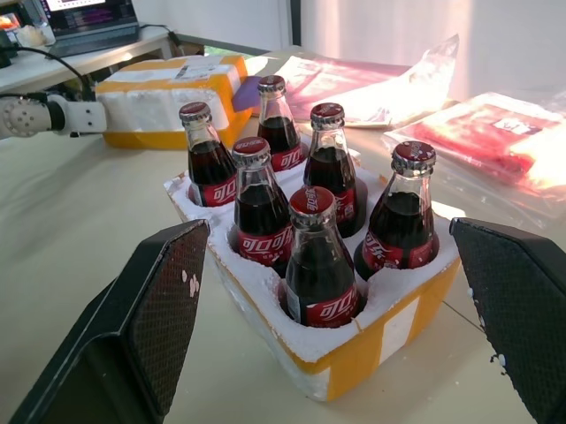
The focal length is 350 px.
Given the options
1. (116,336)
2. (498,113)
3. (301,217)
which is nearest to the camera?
(116,336)

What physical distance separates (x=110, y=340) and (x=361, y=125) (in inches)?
22.06

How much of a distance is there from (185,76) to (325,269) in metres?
0.489

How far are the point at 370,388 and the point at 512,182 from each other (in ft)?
1.062

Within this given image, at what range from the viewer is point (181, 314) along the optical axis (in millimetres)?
78

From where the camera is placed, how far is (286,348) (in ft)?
0.739

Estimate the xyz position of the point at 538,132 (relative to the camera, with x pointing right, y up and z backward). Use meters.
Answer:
(0.364, 0.113, -0.485)

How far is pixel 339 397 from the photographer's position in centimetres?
27.6

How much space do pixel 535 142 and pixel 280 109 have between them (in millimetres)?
367

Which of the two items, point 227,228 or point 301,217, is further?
point 227,228

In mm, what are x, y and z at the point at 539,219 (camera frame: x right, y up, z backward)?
(294, -9, -391)

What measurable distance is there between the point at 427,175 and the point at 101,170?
539 millimetres

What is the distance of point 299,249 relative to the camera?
0.217 metres

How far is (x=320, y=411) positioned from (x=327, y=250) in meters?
0.144

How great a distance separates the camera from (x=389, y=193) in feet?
0.799

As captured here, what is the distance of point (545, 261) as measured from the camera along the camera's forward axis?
0.221ft

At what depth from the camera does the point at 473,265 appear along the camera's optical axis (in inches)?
3.58

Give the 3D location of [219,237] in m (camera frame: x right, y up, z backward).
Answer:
(-0.052, -0.022, -0.307)

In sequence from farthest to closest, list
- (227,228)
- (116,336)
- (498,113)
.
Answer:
(498,113) > (227,228) > (116,336)

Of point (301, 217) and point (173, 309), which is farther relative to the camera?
point (301, 217)

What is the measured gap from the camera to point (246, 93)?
601 mm

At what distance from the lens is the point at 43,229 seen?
48.8cm

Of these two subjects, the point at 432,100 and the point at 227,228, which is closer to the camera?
the point at 227,228
